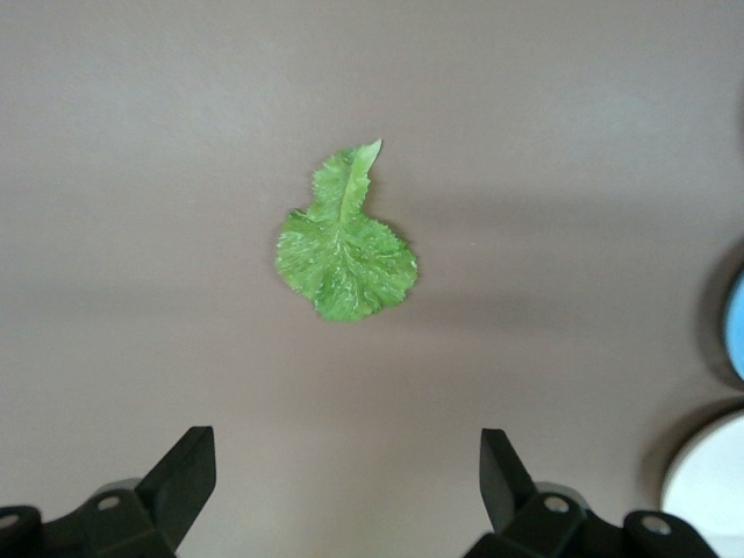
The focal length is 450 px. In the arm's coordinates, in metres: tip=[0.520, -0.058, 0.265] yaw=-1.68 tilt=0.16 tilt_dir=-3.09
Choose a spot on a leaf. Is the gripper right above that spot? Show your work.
Leaf: pixel (342, 258)
Where the gripper would land: (357, 281)
Error right in the image ~ -0.013 m
Error up in the image ~ 0.022 m
Image right, in the arm's axes = (cos(yaw), sin(yaw)) = (cos(-1.68), sin(-1.68)) = (-0.109, -0.994)
Image up, in the arm's axes = (-sin(yaw), cos(yaw)) = (0.994, -0.109)
Move = error right * image right + error up * image up = -0.013 * (-0.109, -0.994) + 0.022 * (0.994, -0.109) = (0.023, 0.011) m
Goal = tip + move = (0.520, -0.058) + (0.023, 0.011) = (0.543, -0.047) m
Distance to move = sqrt(0.023**2 + 0.011**2) = 0.025 m
Lined up (within 0.02 m)? 0.025 >= 0.02, so no
